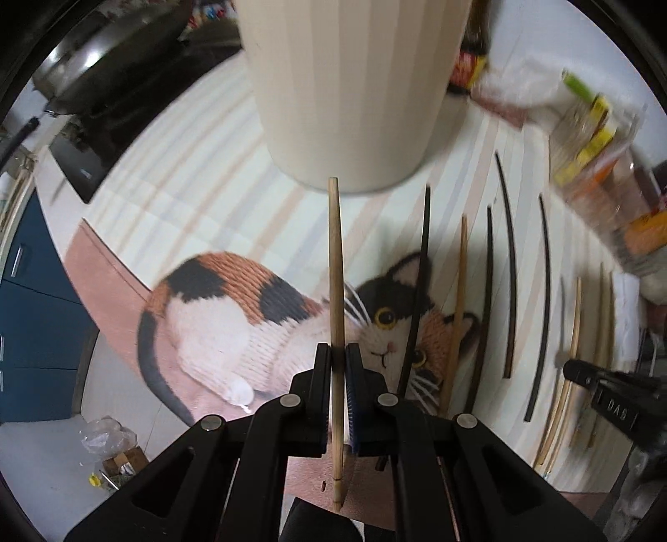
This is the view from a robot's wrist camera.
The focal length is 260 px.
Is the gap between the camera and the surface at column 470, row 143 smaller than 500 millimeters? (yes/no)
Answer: Yes
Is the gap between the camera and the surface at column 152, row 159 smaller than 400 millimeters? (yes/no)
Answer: Yes
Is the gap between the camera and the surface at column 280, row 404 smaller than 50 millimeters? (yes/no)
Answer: No
